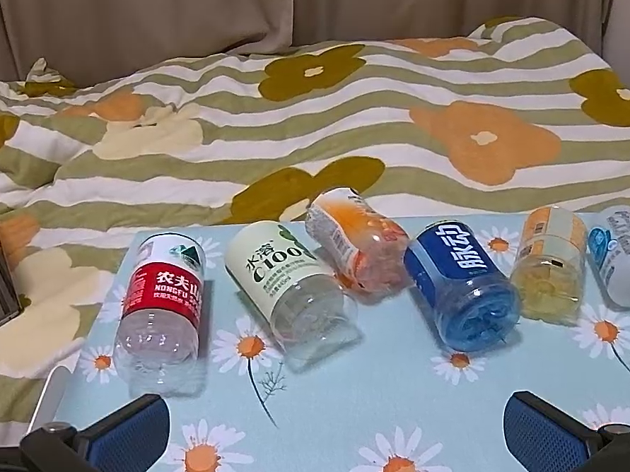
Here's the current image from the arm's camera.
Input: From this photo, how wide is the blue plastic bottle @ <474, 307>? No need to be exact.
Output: Best guess: 55mm.
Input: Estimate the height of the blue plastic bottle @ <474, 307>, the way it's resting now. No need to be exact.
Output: It's 60mm tall.
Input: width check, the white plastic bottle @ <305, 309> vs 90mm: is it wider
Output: no
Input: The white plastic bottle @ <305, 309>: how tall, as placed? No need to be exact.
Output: I'd say 60mm.
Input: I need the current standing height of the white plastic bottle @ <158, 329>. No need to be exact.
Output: It's 59mm tall.
